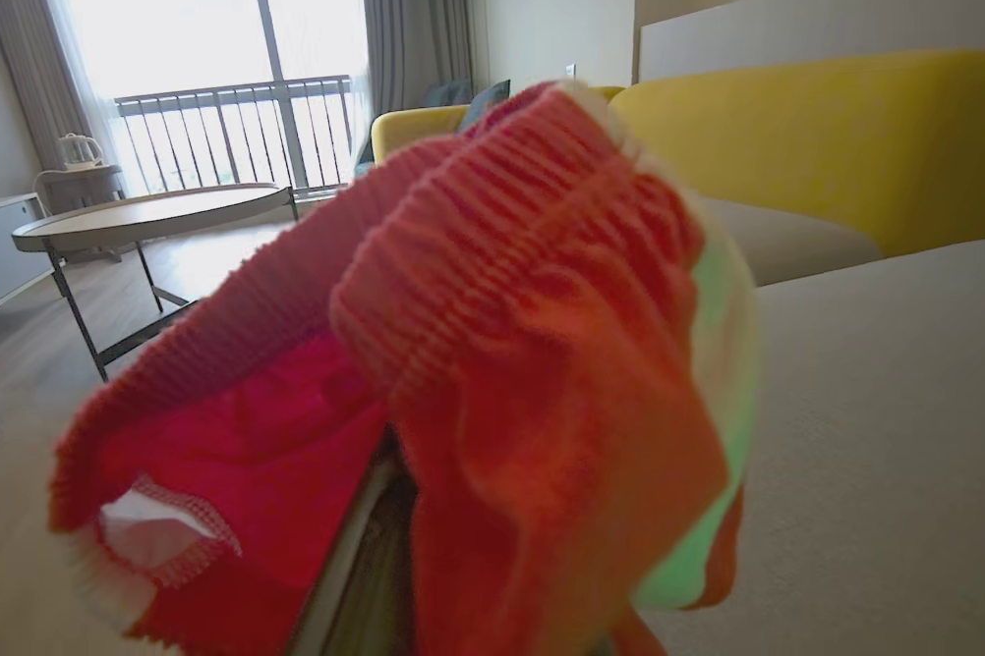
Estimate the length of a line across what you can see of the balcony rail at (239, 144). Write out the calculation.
Real size: about 151.0 cm
Endpoints: (135, 154), (350, 134)
Apparent size = sqrt((350 - 135)^2 + (154 - 134)^2) = 216 px
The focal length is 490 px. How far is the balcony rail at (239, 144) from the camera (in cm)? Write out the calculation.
Depth = focal length * real size / apparent size = 490 * 151.0 / 216 = 342.5 cm
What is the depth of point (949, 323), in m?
0.461
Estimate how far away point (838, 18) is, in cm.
118.0
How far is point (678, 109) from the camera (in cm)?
134.5
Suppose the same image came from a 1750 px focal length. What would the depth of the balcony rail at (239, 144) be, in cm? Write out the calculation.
Depth = focal length * real size / apparent size = 1750 * 151.0 / 216 = 1223.4 cm
